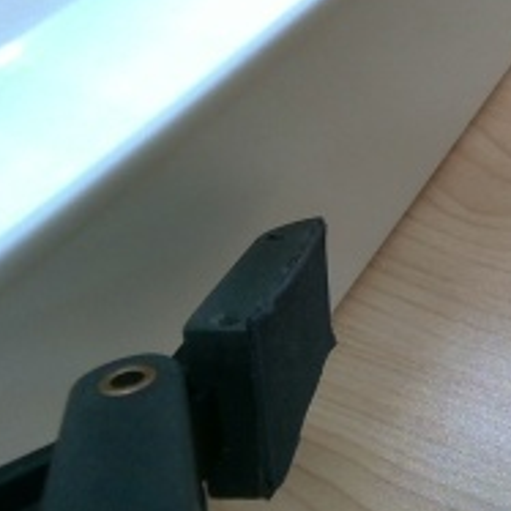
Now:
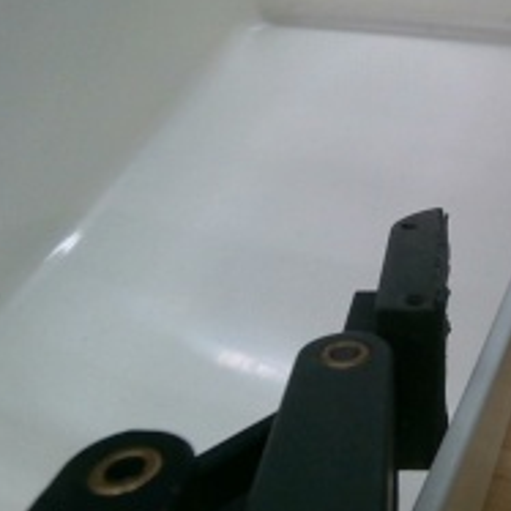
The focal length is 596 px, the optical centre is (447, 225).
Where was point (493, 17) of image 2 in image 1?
out of view
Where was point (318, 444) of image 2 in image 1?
on the gripper
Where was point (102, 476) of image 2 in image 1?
on the gripper
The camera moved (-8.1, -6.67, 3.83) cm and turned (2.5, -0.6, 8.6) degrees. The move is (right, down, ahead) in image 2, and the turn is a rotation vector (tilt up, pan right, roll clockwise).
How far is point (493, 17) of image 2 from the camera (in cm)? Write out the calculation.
Match in image 1: out of view, so can't triangulate
Depth by eye ≈ 26.3 cm
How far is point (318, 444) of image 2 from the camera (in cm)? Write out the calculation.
Match in image 1: it moves with the camera, so can't triangulate
Depth by eye ≈ 5.7 cm
